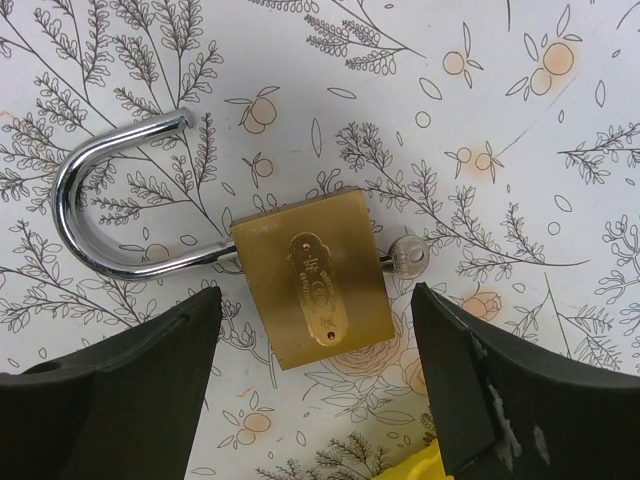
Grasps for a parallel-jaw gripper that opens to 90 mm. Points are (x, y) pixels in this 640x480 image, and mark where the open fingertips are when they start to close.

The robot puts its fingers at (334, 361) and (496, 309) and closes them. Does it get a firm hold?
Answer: No

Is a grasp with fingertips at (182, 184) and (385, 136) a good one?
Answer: No

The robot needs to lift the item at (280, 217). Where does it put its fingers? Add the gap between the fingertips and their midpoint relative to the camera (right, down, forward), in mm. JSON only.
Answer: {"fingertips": [[230, 301], [401, 252]], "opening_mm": 73, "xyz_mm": [-1, 13, 162]}

